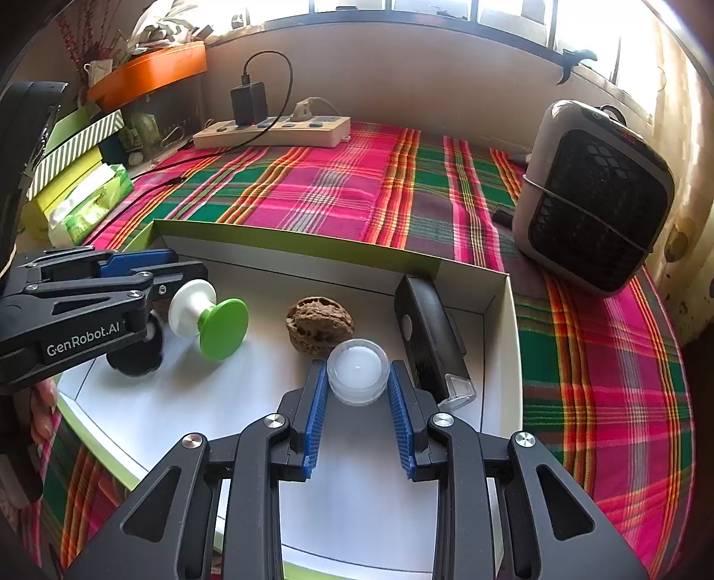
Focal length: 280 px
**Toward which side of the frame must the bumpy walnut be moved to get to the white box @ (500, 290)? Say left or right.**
Right.

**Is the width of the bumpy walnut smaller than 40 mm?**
Yep.

